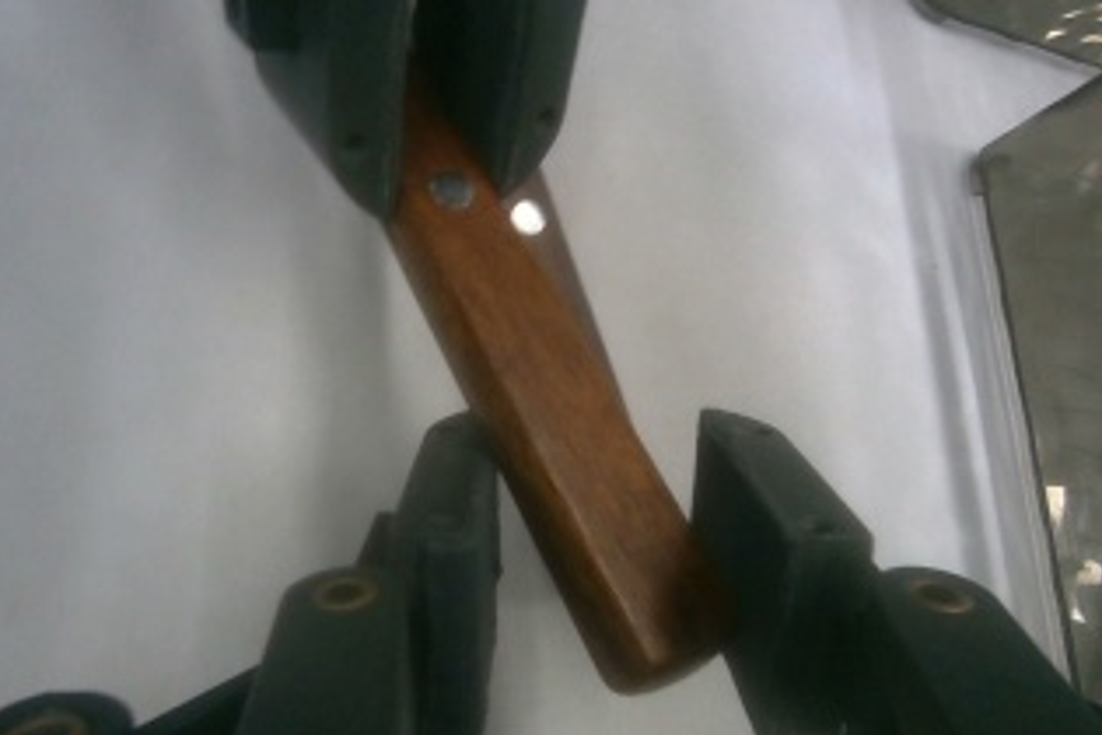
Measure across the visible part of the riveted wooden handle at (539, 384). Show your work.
Physical size: about 1.6 cm
Endpoints: (480, 415), (599, 355)
Size in pixels = sqrt((599 - 480)^2 + (415 - 355)^2) = 133 px
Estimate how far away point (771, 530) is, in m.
0.067
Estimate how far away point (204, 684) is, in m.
0.101
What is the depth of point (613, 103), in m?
0.154
